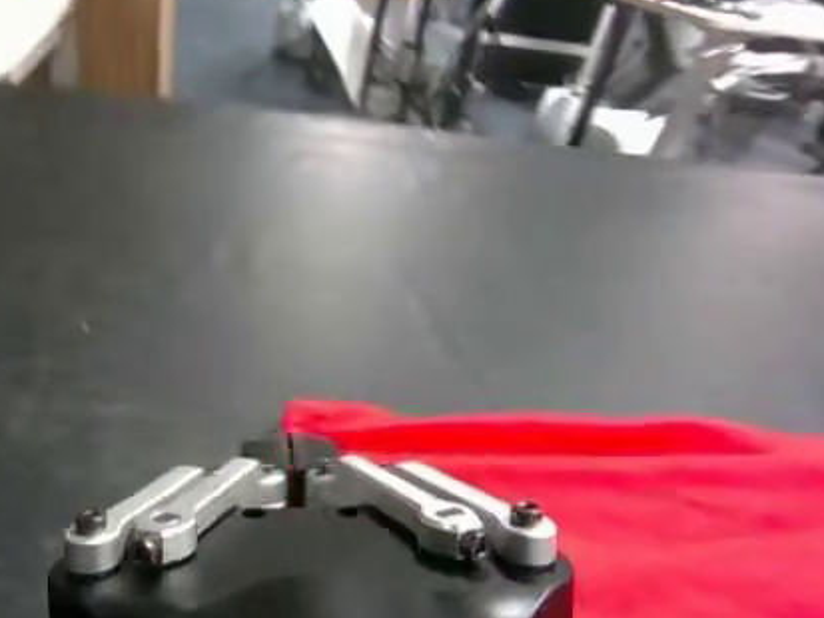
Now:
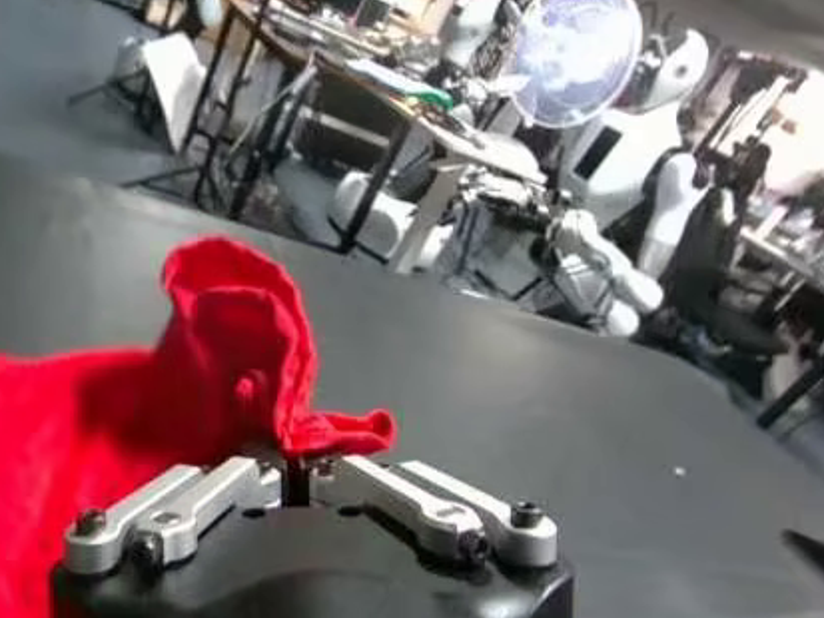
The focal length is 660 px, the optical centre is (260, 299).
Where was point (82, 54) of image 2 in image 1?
[239, 31]
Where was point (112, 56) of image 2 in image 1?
[272, 25]
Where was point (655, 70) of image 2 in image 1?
out of view
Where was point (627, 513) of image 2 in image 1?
out of view
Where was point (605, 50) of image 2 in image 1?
out of view
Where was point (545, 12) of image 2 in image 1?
out of view
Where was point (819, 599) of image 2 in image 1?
out of view
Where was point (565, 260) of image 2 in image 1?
out of view
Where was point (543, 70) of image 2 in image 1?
out of view
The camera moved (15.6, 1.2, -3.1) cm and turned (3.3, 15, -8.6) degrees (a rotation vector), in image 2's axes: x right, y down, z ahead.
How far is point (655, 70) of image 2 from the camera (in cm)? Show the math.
In image 1: out of view, so can't triangulate
Depth ≈ 181.5 cm
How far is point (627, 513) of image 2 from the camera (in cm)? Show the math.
In image 1: out of view, so can't triangulate
Depth ≈ 47.7 cm
